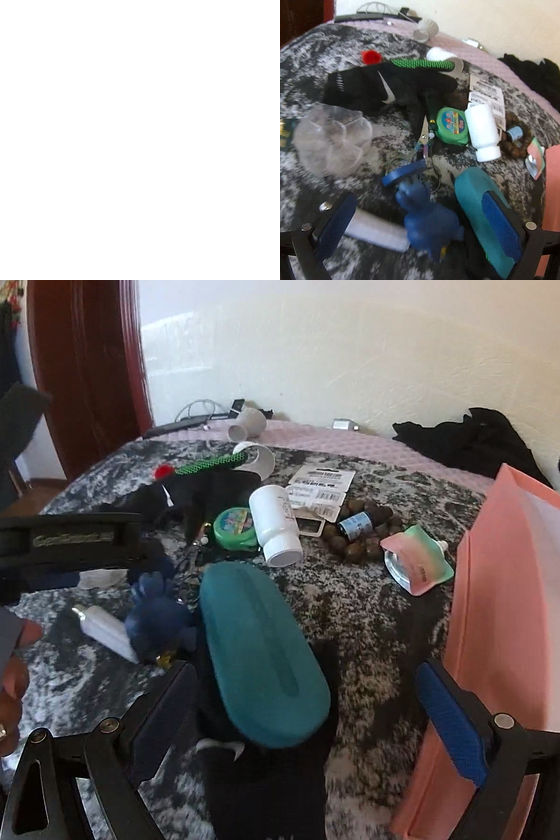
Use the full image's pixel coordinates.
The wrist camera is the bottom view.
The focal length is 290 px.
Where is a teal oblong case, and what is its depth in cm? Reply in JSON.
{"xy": [262, 655], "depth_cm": 17.0}
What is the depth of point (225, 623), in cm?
18.2
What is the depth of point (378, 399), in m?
0.53
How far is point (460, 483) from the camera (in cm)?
41.7
